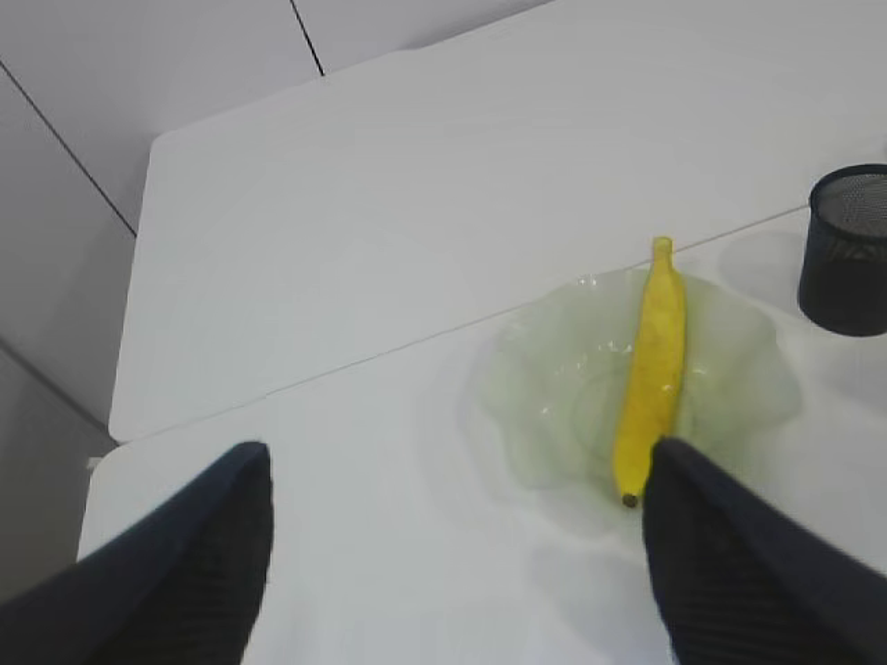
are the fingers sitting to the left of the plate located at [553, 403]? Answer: Yep
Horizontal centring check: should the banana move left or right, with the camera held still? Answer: Left
